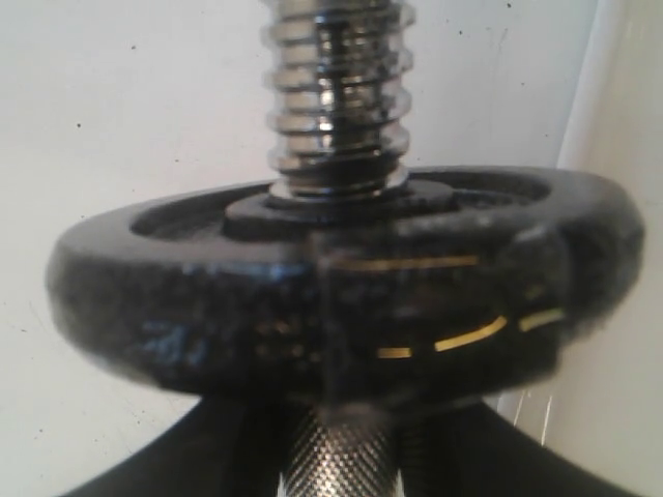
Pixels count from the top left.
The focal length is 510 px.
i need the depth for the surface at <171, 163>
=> approx. 18.5 cm
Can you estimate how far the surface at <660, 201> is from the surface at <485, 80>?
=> approx. 6.7 cm
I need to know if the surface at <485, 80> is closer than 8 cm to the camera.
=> no
